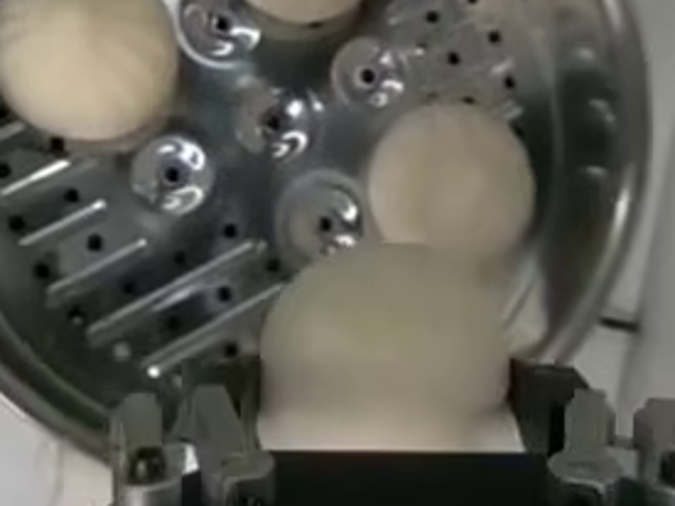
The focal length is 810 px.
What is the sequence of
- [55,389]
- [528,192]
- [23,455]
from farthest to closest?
1. [23,455]
2. [528,192]
3. [55,389]

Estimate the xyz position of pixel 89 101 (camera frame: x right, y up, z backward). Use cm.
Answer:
(-10.1, 6.2, -32.5)

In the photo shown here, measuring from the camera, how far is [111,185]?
35.8 cm

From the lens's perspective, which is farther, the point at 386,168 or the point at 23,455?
the point at 23,455

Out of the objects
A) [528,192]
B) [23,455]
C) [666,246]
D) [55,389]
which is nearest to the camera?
[55,389]

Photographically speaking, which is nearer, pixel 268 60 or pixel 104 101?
pixel 104 101

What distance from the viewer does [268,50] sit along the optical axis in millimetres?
374

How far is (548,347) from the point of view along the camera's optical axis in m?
0.30

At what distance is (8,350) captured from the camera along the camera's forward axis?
316 millimetres

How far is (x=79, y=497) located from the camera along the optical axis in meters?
0.30

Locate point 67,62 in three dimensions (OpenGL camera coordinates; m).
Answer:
(-0.107, 0.076, -0.315)

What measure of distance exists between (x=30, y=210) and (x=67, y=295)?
0.133 feet

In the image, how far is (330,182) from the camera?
0.38 m

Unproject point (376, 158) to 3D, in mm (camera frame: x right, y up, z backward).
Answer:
(18, 44, -367)

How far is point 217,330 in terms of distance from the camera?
1.200ft

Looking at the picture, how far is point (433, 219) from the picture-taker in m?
0.35

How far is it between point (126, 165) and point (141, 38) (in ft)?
0.20

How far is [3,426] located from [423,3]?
333 mm

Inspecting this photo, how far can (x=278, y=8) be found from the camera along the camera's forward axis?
36.0cm

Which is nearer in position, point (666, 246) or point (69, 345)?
point (69, 345)

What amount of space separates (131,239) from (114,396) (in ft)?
0.22

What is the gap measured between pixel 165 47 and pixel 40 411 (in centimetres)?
15.5
